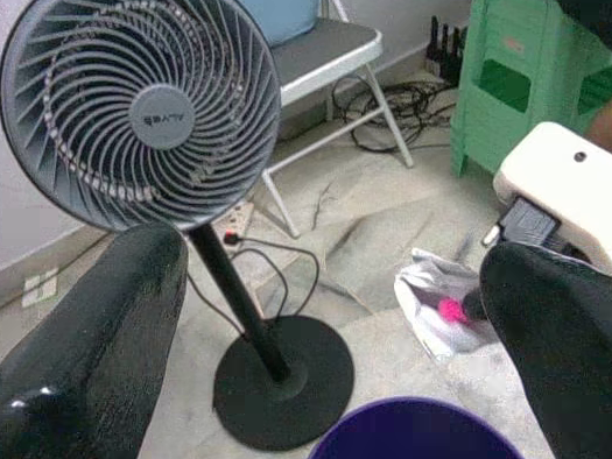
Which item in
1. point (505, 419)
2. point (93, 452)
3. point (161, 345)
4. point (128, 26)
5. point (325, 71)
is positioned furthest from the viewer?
point (325, 71)

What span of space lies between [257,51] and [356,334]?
0.678 meters

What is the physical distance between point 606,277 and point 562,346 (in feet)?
0.046

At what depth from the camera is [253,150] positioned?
0.518 m

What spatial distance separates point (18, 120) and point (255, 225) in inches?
35.45

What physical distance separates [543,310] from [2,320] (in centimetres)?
144.6

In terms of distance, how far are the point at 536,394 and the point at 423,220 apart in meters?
1.136

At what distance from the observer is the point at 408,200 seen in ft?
4.082

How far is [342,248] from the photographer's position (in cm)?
117.5

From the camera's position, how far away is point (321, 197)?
1.318 meters

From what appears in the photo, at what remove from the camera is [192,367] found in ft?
3.367

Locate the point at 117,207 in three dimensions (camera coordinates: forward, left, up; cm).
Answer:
(47.2, 18.8, 2.1)

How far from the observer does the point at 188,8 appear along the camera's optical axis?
439 millimetres

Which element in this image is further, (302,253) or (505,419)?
(302,253)

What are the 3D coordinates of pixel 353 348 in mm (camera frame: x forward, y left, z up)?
(980, -98, -247)

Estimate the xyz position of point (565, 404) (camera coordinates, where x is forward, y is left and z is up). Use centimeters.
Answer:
(7.5, -4.1, -2.8)

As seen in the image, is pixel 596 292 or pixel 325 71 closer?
pixel 596 292

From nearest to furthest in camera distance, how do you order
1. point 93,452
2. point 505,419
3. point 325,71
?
1. point 93,452
2. point 505,419
3. point 325,71

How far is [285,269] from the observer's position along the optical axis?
1.163 meters

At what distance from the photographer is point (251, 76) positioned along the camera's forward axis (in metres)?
0.486

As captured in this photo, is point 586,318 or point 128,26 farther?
point 128,26

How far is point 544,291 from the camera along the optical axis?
0.082 metres

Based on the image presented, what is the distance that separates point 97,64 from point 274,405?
0.705 metres
